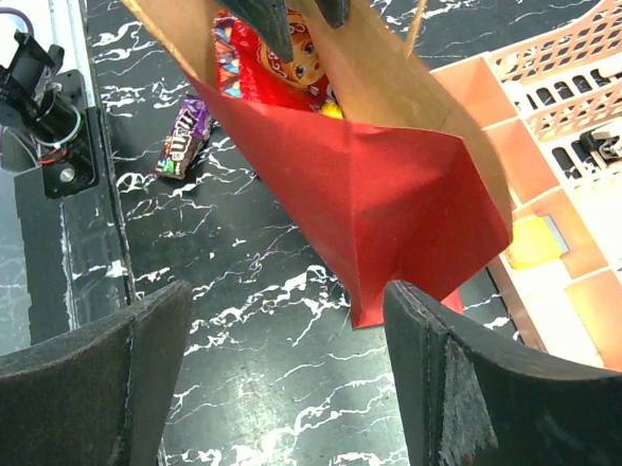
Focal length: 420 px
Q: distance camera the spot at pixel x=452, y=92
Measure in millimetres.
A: 478 millimetres
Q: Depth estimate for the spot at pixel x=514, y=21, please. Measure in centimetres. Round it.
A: 55 centimetres
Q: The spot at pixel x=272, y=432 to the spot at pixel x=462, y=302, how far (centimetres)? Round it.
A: 23 centimetres
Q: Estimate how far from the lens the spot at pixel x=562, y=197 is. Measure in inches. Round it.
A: 15 inches
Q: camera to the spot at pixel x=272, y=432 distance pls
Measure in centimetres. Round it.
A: 41 centimetres
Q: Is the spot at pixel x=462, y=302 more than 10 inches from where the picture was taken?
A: yes
